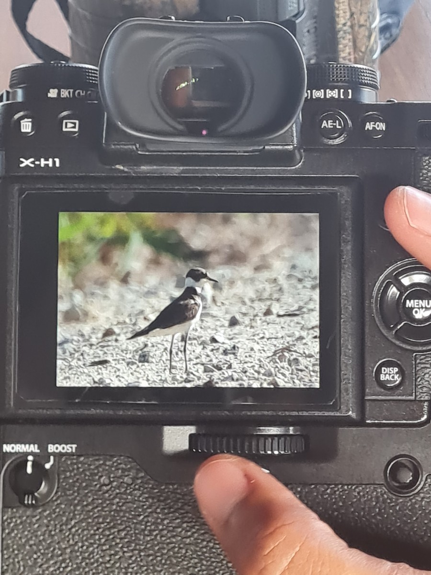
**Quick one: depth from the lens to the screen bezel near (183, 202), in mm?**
231

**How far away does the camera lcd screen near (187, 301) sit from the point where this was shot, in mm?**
229

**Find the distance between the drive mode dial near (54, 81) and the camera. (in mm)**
232

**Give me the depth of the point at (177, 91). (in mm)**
226

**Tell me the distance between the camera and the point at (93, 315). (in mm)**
230

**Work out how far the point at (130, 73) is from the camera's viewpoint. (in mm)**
223

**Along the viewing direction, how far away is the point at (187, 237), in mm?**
230

